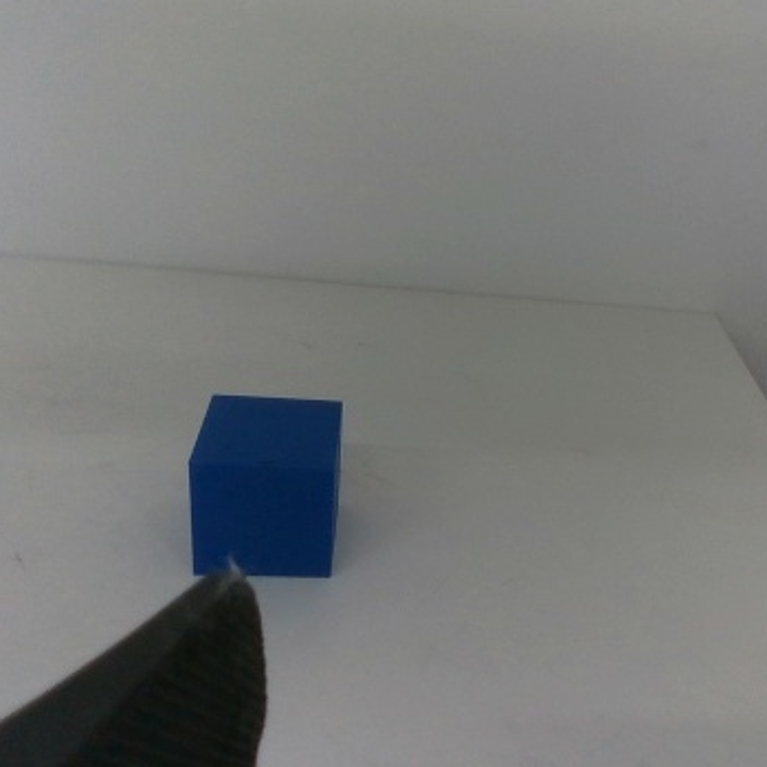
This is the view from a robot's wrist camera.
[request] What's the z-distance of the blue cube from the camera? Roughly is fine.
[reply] Roughly 36cm.
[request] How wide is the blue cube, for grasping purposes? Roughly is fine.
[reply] Roughly 5cm.
